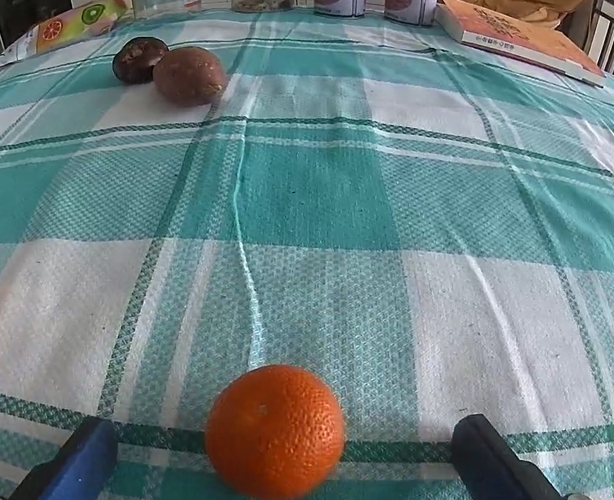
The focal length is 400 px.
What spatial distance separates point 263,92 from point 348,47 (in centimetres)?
12.9

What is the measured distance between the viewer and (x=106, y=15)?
389 millimetres

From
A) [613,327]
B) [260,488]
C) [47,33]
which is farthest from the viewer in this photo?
[47,33]

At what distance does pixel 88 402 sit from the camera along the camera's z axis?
104 mm

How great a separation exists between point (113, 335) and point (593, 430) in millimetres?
173

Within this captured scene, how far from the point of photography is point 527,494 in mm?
62

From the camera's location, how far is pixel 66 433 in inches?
3.80

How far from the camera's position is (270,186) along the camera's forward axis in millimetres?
179

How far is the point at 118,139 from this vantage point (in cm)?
21.3

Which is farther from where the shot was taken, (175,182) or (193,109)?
(193,109)

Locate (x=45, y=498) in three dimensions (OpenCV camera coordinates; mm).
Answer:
(-54, 49, 56)

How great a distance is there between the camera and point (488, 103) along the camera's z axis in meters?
0.264

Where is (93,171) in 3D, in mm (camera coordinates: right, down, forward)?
(-112, -45, 188)

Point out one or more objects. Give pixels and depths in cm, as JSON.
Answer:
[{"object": "small orange", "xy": [274, 431], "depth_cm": 8.0}]

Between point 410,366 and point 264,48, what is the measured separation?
0.986 ft

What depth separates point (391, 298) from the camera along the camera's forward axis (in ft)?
0.451

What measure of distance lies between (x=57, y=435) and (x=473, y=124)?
271 millimetres

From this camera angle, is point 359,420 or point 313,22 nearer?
point 359,420
